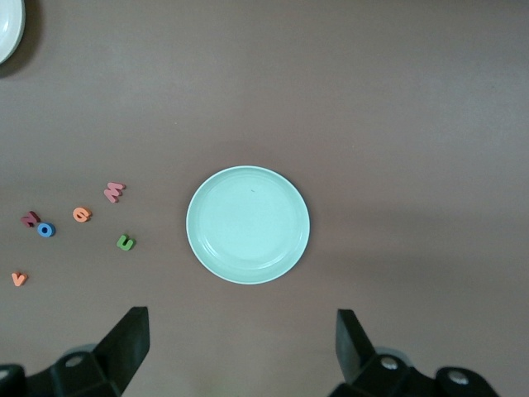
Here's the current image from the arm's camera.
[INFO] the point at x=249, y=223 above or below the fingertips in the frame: above
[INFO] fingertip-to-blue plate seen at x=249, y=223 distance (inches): 14.6
